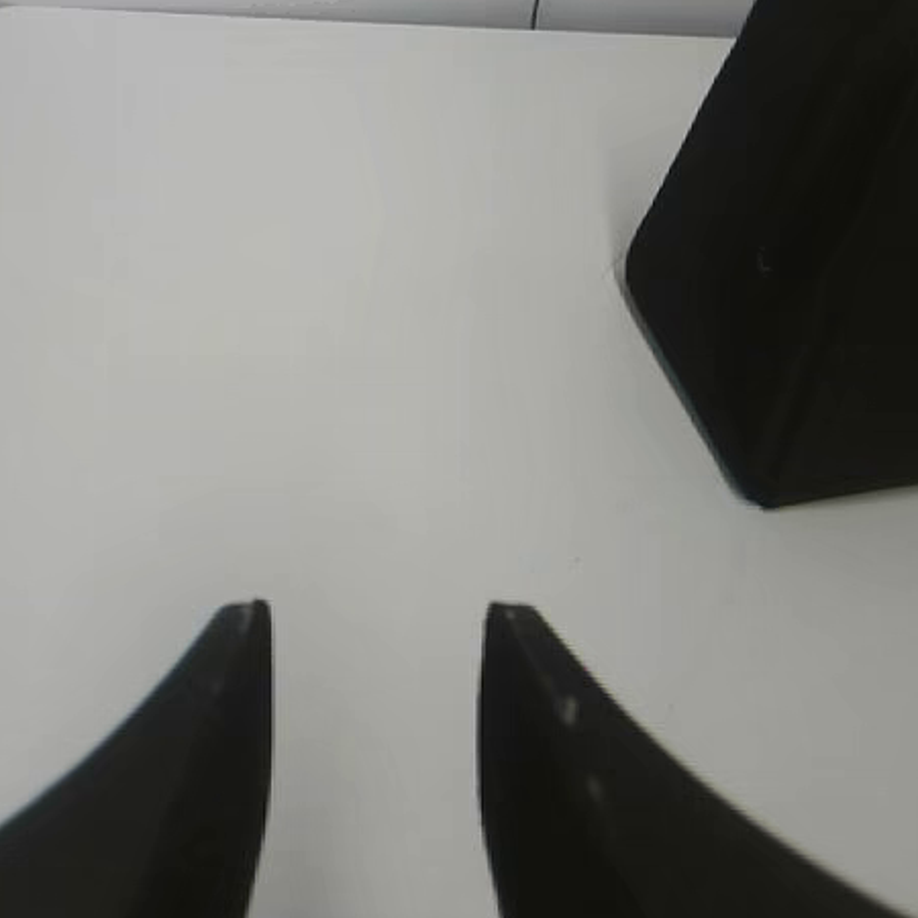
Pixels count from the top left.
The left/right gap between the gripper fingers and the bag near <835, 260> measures 16 centimeters right.
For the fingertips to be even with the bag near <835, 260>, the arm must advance 25 centimeters.
